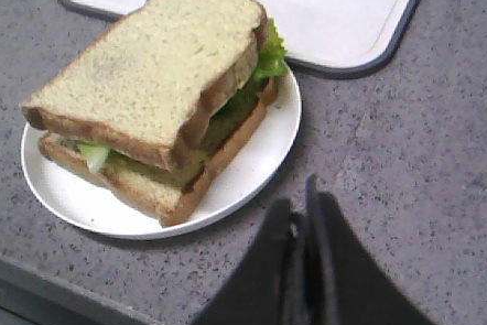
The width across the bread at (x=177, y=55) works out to 13.9cm.
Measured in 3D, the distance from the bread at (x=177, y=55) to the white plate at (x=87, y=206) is 10.8cm.
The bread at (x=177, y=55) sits 33.8cm from the camera.
